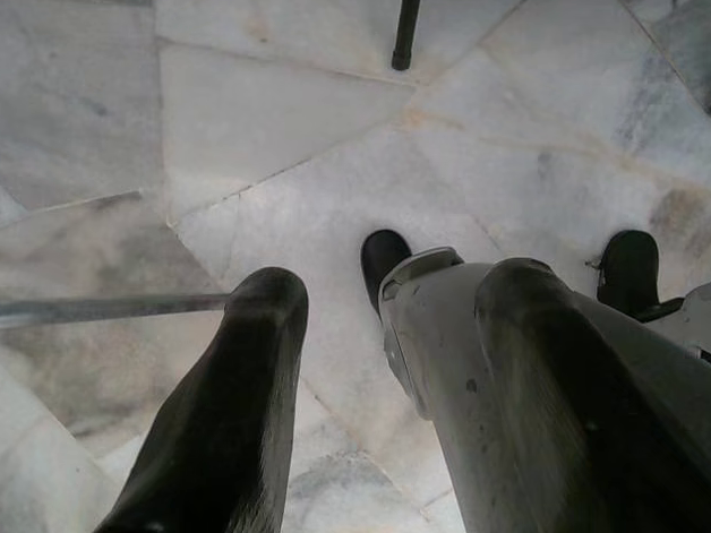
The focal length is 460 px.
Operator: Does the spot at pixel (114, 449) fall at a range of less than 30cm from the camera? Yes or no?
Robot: No
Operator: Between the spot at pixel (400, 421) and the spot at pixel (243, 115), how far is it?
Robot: About 45.0cm
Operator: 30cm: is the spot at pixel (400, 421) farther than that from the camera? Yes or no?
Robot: Yes
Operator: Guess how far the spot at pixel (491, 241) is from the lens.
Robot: About 58.5cm
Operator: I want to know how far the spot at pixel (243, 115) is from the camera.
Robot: About 56.9cm
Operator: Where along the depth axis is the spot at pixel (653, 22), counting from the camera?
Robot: About 56.3cm
